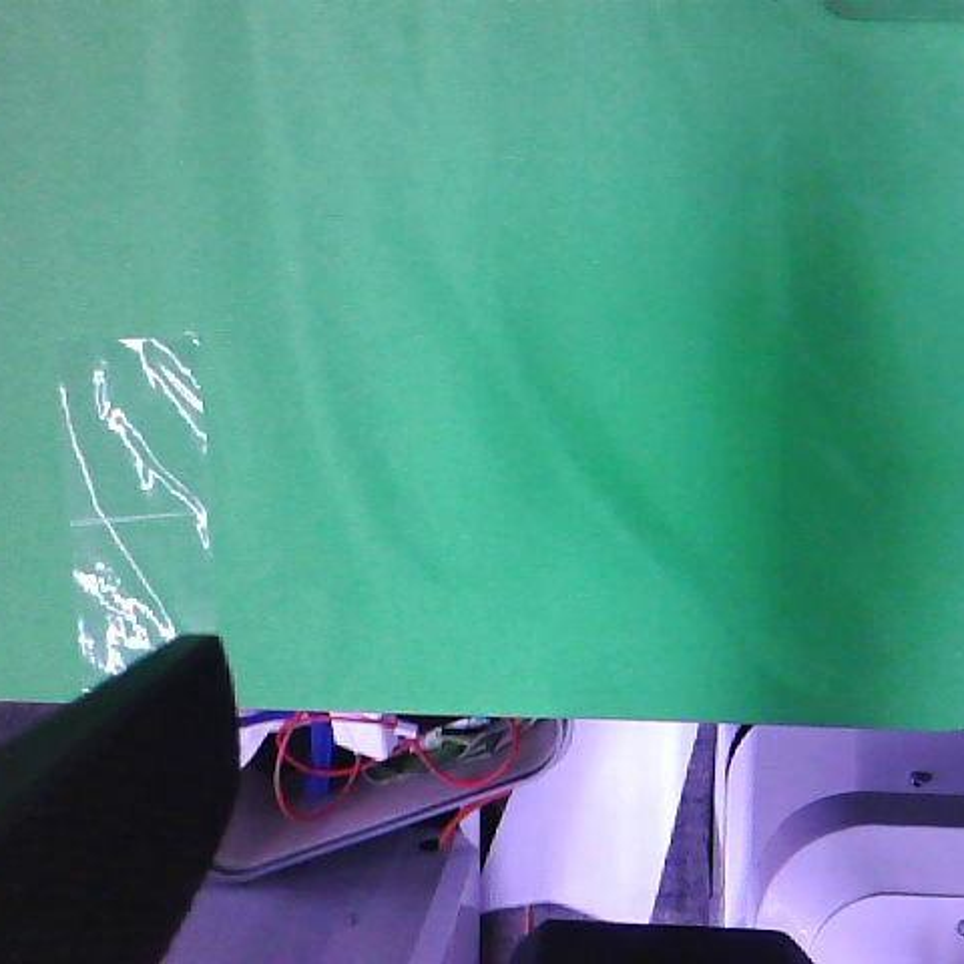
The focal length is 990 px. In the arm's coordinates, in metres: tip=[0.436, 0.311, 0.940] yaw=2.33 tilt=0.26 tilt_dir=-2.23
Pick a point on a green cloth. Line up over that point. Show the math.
Green cloth: pixel (681, 360)
Where the gripper would land: (625, 470)
Error right in the image ≈ 0.017 m
Error up in the image ≈ 0.036 m
Image right, in the arm's axes = (cos(yaw), sin(yaw)) = (cos(2.33), sin(2.33)) = (-0.688, 0.725)
Image up, in the arm's axes = (-sin(yaw), cos(yaw)) = (-0.725, -0.688)
Move = error right × image right + error up × image up = 0.017 × (-0.688, 0.725) + 0.036 × (-0.725, -0.688) = (-0.038, -0.012) m
New position = tip + move = (0.436, 0.311) + (-0.038, -0.012) = (0.398, 0.299) m
Distance to move = √((-0.038)² + (-0.012)²) = 0.040 m
Already lined up (within 0.02 m)? 0.040 ≥ 0.02, so no
